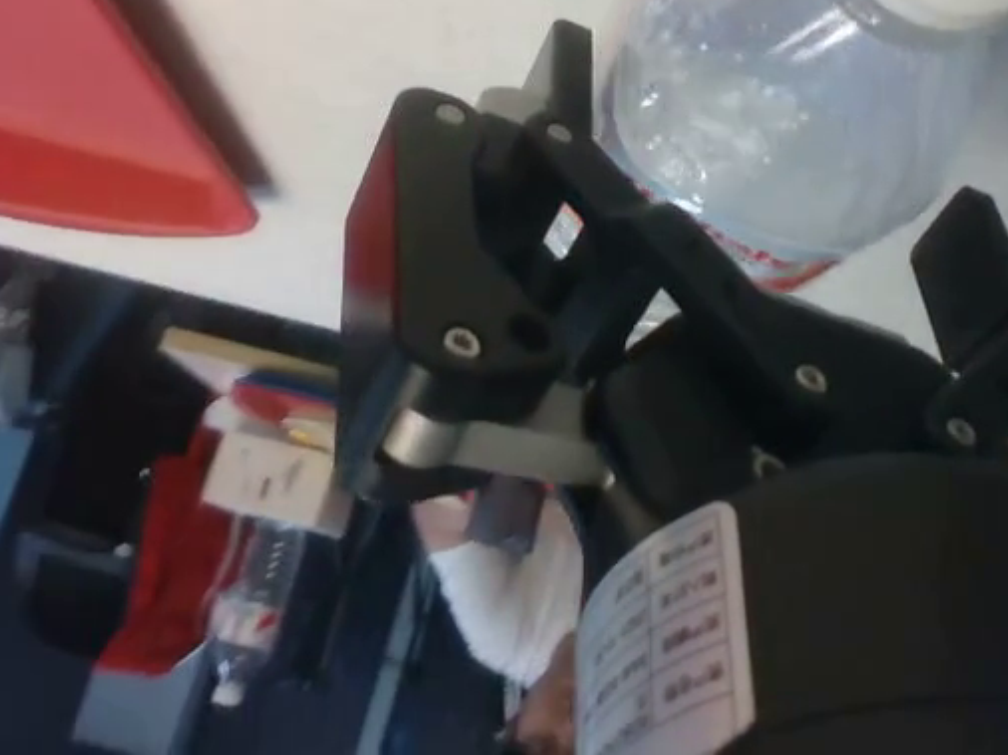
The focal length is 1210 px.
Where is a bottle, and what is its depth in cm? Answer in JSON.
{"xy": [248, 614], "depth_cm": 153.0}
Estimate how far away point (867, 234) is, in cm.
22.0
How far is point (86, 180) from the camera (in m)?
0.48
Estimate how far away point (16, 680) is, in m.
4.09
